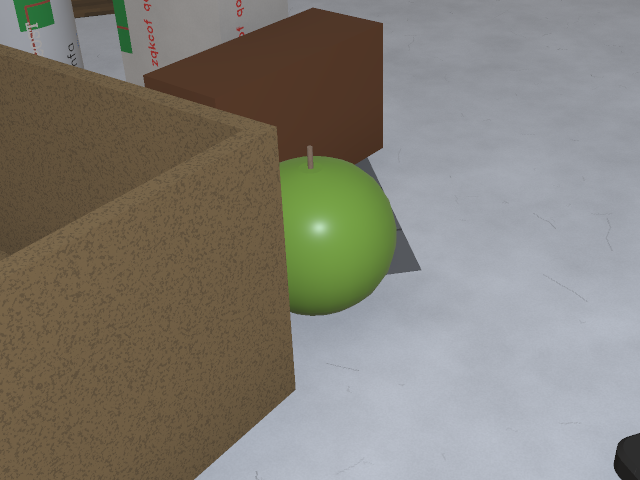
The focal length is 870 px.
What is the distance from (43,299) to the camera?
0.238 metres

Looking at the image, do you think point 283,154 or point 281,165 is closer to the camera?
point 281,165

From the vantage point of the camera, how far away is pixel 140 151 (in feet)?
1.115

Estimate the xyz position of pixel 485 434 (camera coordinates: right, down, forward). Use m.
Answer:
(0.064, 0.075, 0.336)

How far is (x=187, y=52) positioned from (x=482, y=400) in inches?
11.17

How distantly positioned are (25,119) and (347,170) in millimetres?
144

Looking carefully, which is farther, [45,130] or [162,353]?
[45,130]

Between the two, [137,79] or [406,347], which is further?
[137,79]

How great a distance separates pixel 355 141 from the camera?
1.719 feet

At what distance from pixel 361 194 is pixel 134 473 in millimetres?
150

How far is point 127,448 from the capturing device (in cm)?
28.6

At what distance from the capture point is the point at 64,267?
24.1cm

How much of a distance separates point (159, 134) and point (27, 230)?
0.449ft

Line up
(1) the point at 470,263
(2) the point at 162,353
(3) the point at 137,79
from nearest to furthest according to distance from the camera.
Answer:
(2) the point at 162,353 → (1) the point at 470,263 → (3) the point at 137,79

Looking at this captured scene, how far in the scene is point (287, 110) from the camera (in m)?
0.466

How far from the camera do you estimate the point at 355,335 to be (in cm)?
39.1

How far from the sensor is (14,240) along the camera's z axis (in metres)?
0.443

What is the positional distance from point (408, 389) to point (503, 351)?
0.049m

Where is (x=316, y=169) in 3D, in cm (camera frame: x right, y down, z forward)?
(-0.2, -3.1, 37.8)

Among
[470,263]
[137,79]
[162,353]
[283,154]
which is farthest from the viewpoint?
[137,79]

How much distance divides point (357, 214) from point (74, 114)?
124 mm

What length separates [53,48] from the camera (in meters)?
0.563

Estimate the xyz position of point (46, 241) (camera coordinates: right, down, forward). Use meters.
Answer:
(-0.076, 0.000, 0.240)
